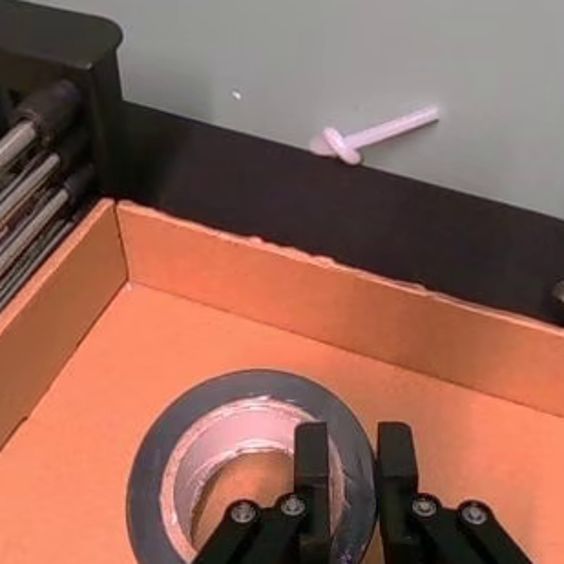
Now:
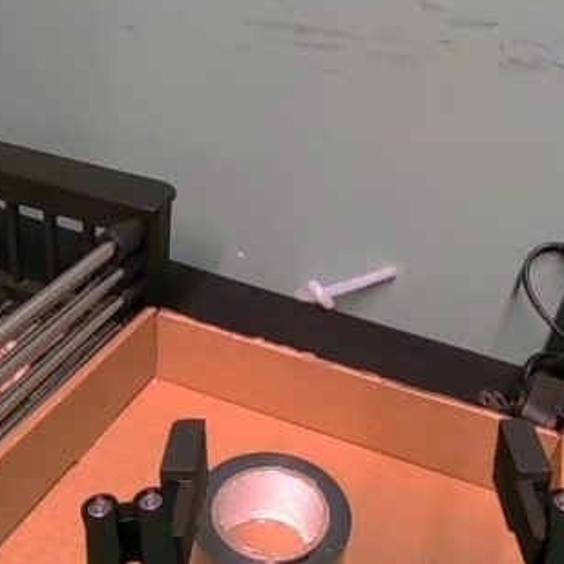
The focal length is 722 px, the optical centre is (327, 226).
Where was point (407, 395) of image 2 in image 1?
[463, 310]
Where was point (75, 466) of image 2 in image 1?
[24, 424]
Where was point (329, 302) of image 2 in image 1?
[353, 155]
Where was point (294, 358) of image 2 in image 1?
[306, 264]
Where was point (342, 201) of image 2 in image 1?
[362, 22]
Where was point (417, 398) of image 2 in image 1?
[475, 315]
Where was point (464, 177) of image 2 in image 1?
out of view
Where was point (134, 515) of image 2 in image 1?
on the gripper
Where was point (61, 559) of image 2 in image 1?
out of view
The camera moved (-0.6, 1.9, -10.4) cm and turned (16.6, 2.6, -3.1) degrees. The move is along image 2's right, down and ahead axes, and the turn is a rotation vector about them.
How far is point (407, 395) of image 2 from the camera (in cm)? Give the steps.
In image 1: (463, 310)
Lens distortion: small
Without the rotation = (463, 310) rotated by (-16.6, -2.6, 3.1) degrees = (428, 542)
Parallax in y = 542 - 395 = 147 px
Pixels from centre = 542 - 226 = 316 px
Depth = (focal length * move down - pixels from centre * move ahead) / parallax = (722 * 1.9 - 316 * (-10.4)) / 147 = (1371.8 - (-3286.4)) / 147 = 4658.2 / 147 = 31.7 cm
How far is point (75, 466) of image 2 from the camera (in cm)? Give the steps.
In image 1: (24, 424)
Lens distortion: small
Without the rotation = (24, 424) rotated by (-16.6, -2.6, 3.1) degrees = (-78, 662)
Parallax in y = 662 - 466 = 196 px
Pixels from centre = 662 - 226 = 436 px
Depth = (focal length * move down - pixels from centre * move ahead) / parallax = (722 * 1.9 - 436 * (-10.4)) / 196 = (1371.8 - (-4534.4)) / 196 = 5906.2 / 196 = 30.1 cm
